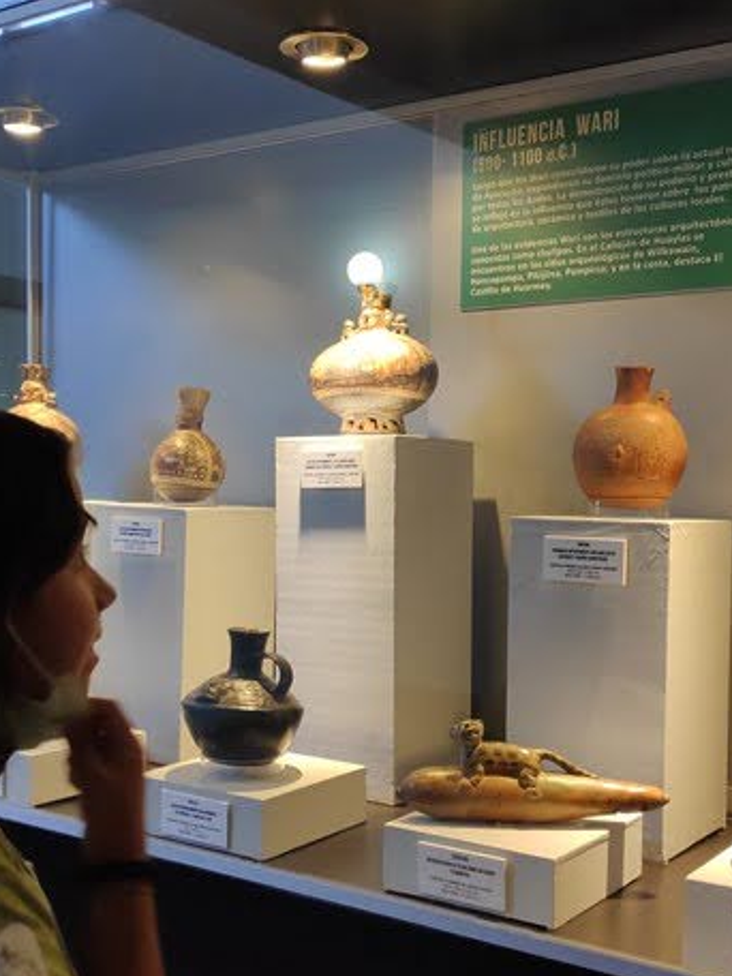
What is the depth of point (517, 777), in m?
1.55
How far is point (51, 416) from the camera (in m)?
2.29
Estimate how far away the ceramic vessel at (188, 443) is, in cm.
221.5
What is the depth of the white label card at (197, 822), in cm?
171.0
